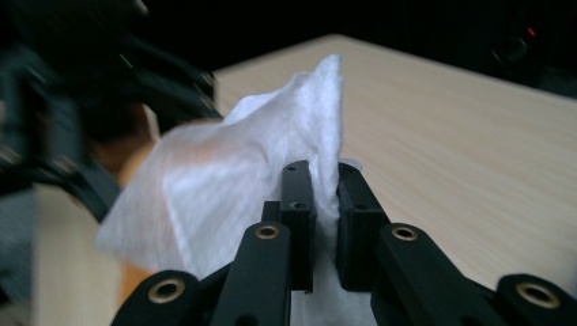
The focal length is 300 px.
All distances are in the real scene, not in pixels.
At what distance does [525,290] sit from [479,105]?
41.2 cm

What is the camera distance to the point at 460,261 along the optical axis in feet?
0.726

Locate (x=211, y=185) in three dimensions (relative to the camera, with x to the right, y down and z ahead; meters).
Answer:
(-0.030, 0.009, 0.116)

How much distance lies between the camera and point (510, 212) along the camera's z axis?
0.826 ft

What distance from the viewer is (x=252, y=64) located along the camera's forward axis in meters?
0.590

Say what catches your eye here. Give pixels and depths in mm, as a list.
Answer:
- wipe (223, 177): 119 mm

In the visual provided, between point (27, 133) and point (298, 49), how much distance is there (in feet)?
1.860

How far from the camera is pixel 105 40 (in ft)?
0.547

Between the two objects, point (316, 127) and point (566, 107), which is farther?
point (566, 107)

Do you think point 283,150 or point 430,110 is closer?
point 283,150

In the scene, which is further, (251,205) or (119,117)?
(119,117)

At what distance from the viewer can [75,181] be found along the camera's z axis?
127 mm

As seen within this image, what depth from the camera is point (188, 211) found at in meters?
0.110

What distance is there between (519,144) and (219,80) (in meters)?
0.454

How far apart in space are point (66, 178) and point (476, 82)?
0.512 meters

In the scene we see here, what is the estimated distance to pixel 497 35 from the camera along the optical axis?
1415 millimetres

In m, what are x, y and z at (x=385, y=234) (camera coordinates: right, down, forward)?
(0.022, 0.016, 0.068)

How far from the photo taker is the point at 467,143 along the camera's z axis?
332mm
